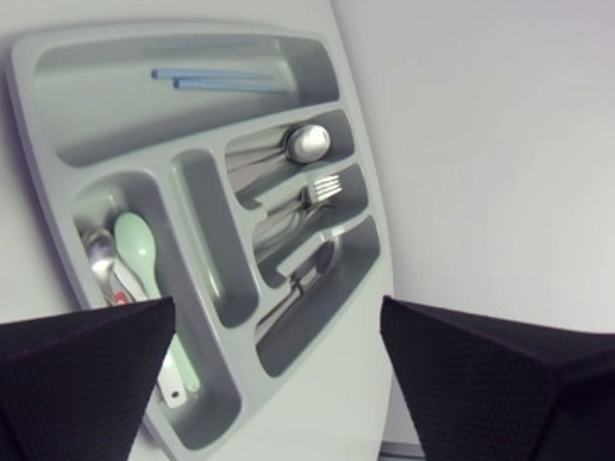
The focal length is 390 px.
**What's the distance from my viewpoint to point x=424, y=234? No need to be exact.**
The camera is 69cm from point x=424, y=234.

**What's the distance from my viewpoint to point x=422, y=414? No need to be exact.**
The camera is 8cm from point x=422, y=414.

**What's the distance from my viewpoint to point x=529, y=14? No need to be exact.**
The camera is 48cm from point x=529, y=14.

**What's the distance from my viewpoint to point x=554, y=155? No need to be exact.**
The camera is 54cm from point x=554, y=155.

